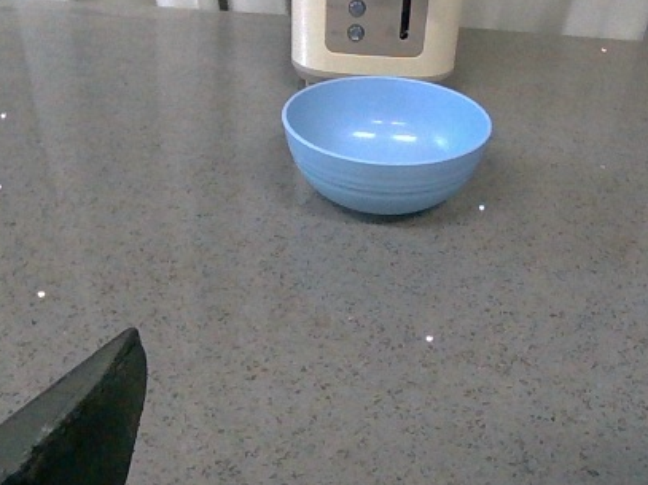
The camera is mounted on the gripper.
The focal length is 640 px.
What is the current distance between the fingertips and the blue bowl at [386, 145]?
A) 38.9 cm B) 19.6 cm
A
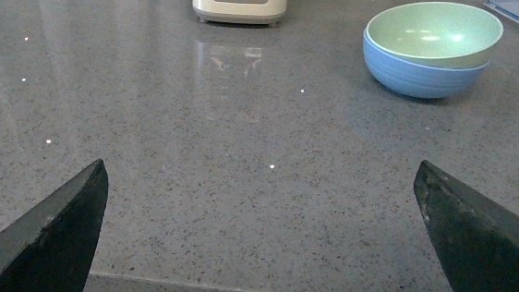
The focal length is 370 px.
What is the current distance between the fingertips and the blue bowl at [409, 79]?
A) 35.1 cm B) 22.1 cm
A
